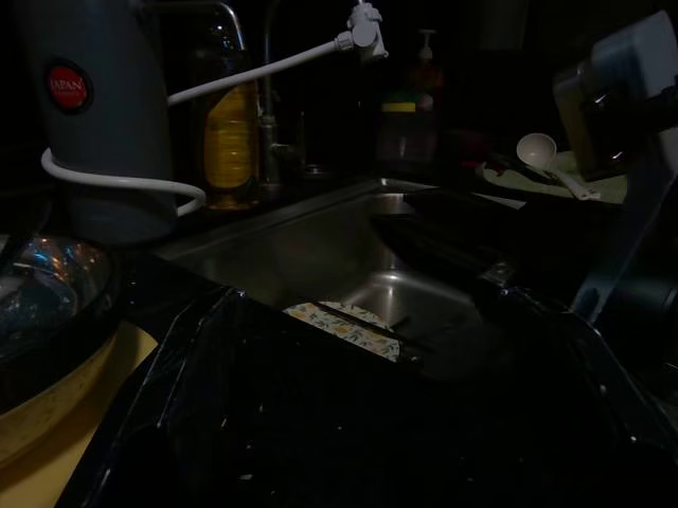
Prompt: Under 40 cm from the camera, the spot at (536,137)?
[a] Yes
[b] No
Response: [b]

Prompt: Under 10 cm from the camera, the spot at (135,422)?
[a] No
[b] Yes
Response: [b]

Prompt: Under 60 cm from the camera, the spot at (166,111)?
[a] Yes
[b] No
Response: [a]

